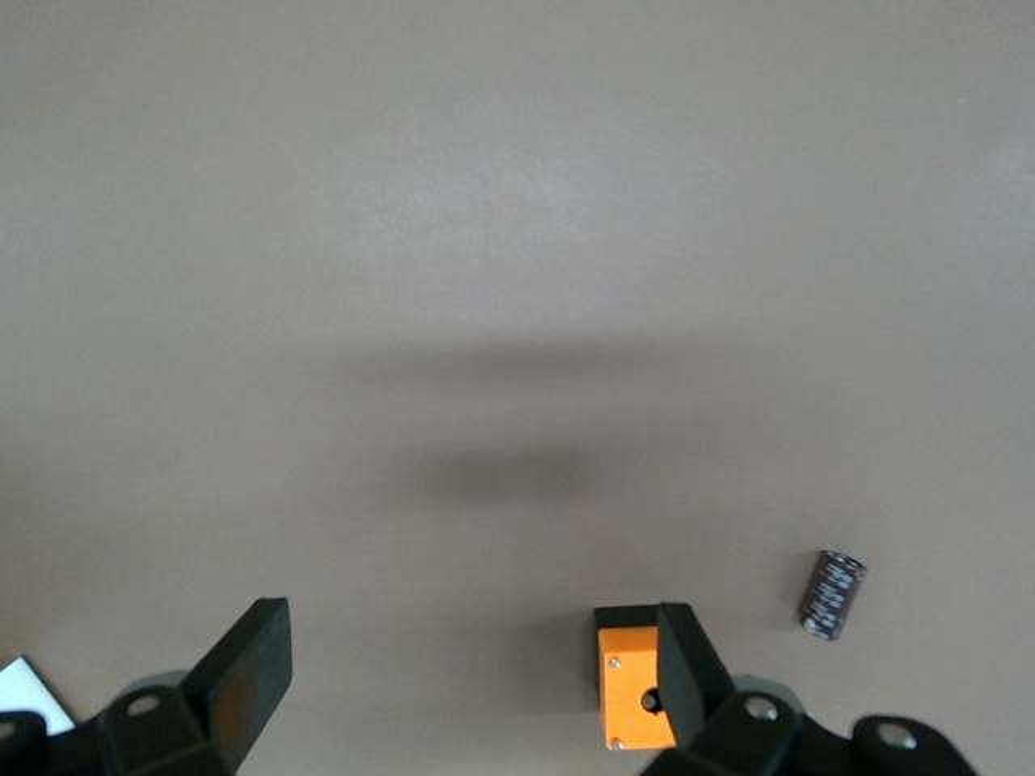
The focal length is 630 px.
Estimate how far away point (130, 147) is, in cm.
42.6
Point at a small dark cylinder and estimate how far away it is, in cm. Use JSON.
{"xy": [838, 574], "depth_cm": 47.0}
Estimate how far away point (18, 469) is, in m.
0.468
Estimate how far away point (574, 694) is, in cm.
51.1
